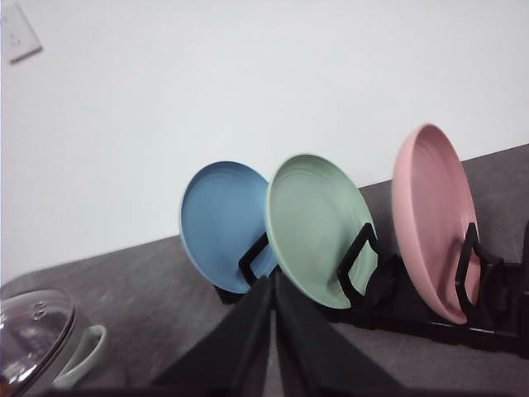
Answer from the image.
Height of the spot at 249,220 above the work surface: 9 cm.
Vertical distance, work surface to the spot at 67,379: 12 cm.
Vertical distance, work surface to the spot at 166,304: 0 cm.
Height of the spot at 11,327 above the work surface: 12 cm.
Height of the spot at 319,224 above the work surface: 9 cm.
